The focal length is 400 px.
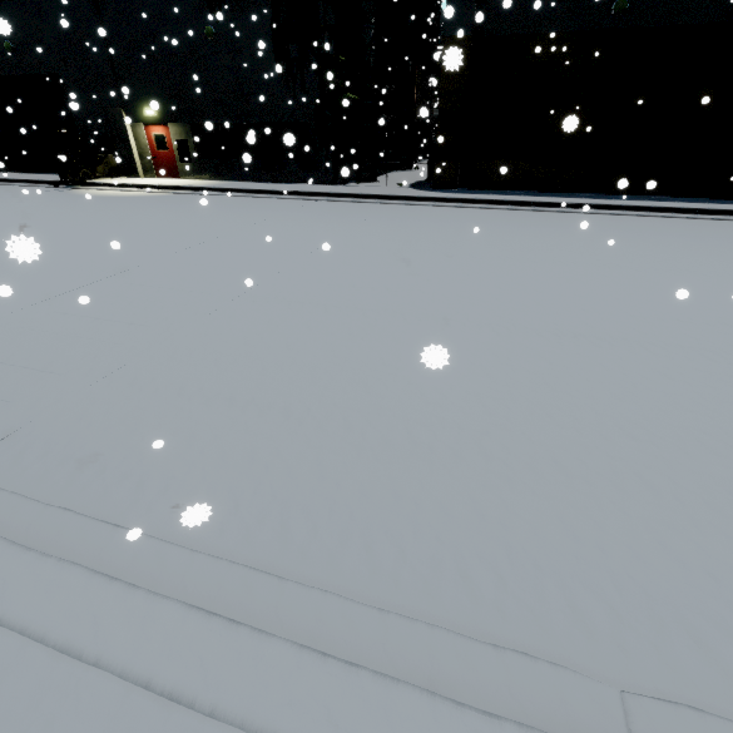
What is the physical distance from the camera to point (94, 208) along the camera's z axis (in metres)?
14.6

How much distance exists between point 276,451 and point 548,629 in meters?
2.36

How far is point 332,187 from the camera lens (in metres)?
17.5

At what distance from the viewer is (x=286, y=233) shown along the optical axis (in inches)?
433

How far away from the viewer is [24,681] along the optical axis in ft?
6.02

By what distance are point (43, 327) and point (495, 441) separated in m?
6.38

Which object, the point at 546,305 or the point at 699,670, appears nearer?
the point at 699,670

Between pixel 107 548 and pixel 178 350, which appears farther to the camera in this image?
pixel 178 350

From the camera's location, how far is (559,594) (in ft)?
7.94

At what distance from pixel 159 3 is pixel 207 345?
19848 mm

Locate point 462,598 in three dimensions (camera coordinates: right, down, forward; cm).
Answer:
(59, 141, 241)

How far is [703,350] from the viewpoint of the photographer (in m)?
5.12

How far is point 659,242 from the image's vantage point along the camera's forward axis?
33.0 ft

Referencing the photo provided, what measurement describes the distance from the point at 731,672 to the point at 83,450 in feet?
15.6

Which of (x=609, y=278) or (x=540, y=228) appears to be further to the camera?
(x=540, y=228)

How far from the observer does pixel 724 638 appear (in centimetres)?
220

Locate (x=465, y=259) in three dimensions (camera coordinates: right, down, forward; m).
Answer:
(2.15, -2.31, 8.74)

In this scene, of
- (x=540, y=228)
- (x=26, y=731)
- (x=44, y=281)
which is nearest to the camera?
(x=26, y=731)

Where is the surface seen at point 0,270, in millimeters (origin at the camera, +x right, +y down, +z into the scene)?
(-7443, -1957, 8250)

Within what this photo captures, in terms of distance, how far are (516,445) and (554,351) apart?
2.07 meters

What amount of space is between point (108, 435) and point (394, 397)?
2760 mm

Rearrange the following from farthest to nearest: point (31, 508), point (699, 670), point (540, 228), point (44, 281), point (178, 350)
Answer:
point (540, 228) > point (44, 281) > point (178, 350) > point (31, 508) > point (699, 670)

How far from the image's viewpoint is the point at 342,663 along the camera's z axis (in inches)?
73.4
